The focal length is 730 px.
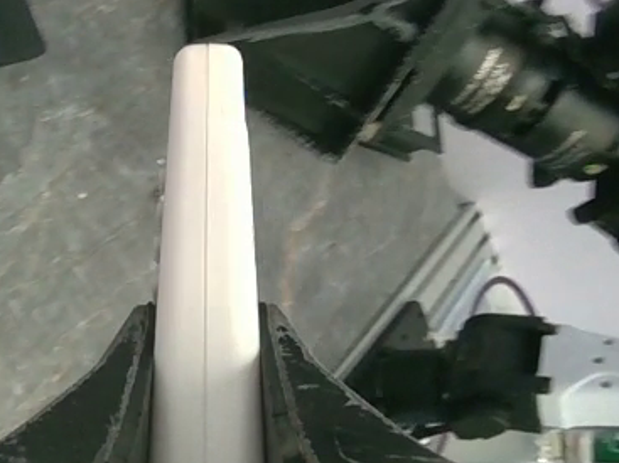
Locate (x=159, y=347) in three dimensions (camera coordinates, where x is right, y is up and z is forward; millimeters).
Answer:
(-24, -18, 113)

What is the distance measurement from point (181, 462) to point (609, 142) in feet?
1.00

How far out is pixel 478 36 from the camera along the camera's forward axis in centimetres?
31.9

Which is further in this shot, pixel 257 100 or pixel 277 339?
pixel 257 100

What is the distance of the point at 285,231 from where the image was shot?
583mm

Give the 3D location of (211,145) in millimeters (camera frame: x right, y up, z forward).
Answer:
(-20, 17, 144)

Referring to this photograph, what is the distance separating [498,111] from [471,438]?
1.104 ft

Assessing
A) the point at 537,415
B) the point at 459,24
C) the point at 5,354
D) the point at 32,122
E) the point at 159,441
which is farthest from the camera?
the point at 537,415

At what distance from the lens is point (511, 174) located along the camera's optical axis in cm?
84.7

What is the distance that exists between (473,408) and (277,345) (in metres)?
0.48

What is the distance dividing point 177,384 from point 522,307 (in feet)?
2.79

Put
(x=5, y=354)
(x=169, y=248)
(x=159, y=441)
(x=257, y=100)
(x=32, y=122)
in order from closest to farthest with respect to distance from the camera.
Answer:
(x=159, y=441) → (x=169, y=248) → (x=257, y=100) → (x=5, y=354) → (x=32, y=122)

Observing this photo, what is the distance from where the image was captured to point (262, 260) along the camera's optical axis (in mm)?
553

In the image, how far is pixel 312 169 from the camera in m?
0.63

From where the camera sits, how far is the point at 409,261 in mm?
737

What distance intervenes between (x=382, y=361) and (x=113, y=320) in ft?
0.90

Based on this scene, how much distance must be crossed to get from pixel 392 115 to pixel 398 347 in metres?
0.39

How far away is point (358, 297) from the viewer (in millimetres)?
656

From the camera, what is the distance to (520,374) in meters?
0.55

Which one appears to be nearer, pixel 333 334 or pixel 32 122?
pixel 32 122

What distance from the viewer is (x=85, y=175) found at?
16.91 inches

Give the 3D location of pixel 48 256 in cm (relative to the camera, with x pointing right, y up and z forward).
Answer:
(-14.9, -1.4, 40.0)

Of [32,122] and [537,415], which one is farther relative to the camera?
[537,415]
